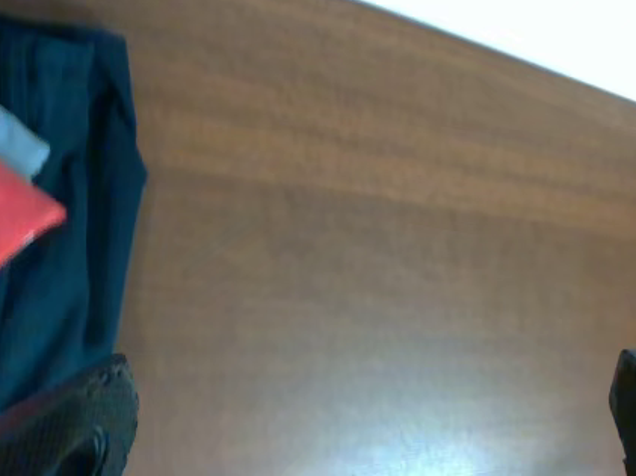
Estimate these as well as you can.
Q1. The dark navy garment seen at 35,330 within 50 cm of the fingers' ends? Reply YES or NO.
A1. YES

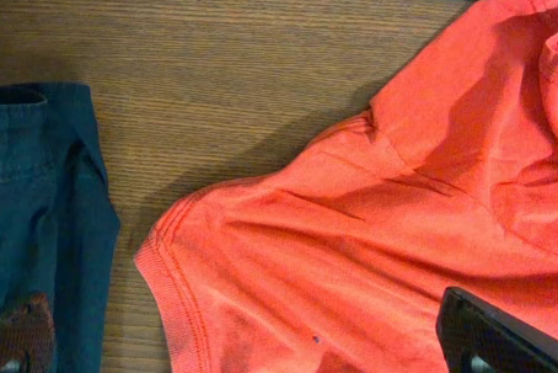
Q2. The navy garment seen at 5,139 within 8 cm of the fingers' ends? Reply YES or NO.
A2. NO

